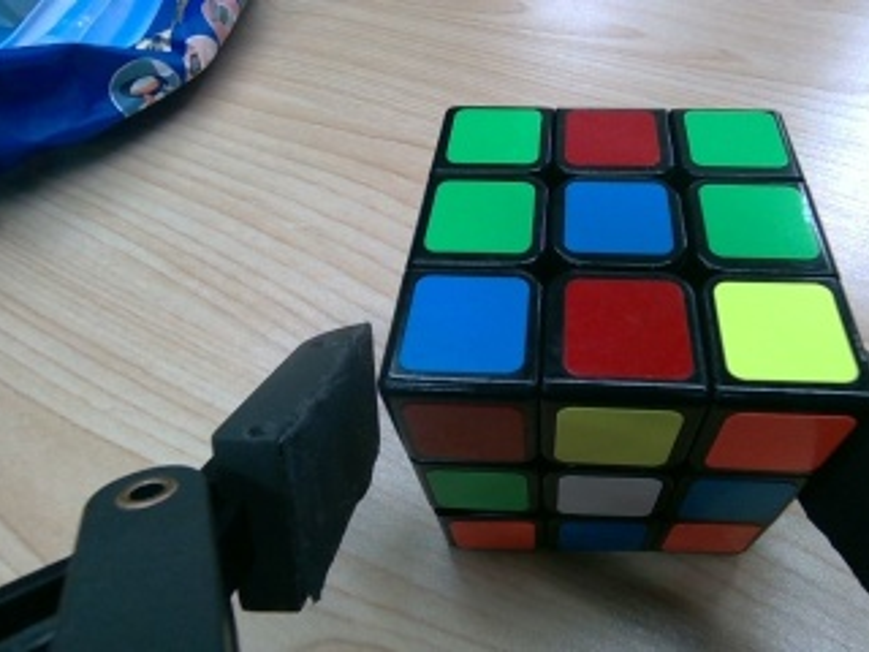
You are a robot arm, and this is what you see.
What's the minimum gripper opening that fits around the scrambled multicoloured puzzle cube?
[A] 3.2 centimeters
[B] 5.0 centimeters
[B] 5.0 centimeters
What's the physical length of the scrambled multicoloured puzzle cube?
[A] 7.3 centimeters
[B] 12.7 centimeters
[A] 7.3 centimeters
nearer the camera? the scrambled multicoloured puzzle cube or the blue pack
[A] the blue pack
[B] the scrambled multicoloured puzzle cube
[B] the scrambled multicoloured puzzle cube
